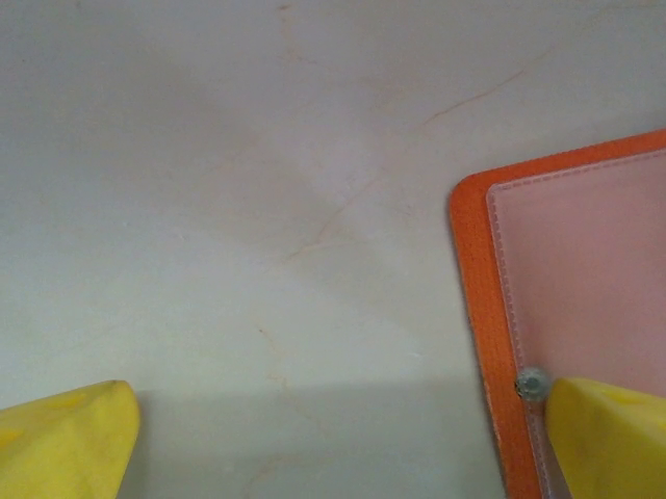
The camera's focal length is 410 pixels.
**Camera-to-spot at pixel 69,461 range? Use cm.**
~7.3 centimeters

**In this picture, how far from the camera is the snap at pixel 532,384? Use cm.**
~9.8 centimeters

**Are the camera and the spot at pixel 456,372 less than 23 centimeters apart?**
yes

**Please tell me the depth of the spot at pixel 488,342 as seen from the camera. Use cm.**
~9.8 centimeters

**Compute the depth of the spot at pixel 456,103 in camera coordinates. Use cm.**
~9.9 centimeters

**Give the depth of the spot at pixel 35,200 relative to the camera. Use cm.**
~10.0 centimeters

